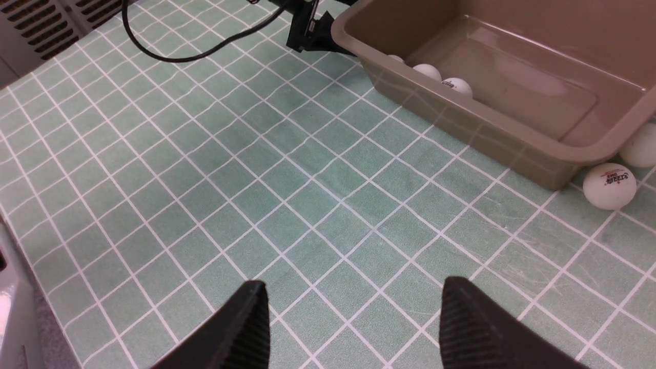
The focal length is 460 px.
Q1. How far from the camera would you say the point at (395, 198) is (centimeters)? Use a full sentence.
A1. From the viewpoint of this photo, the point at (395, 198) is 46.1 centimeters away.

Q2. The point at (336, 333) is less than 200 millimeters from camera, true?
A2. Nope.

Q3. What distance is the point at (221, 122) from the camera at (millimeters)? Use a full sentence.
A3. The point at (221, 122) has a depth from the camera of 575 millimeters.

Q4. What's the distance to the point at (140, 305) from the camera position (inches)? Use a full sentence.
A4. Measured from the camera, the point at (140, 305) is 17.6 inches away.

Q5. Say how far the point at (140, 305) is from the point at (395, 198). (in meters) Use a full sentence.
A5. From the point at (140, 305) to the point at (395, 198) it is 0.267 meters.

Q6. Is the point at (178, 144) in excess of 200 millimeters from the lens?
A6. Yep.

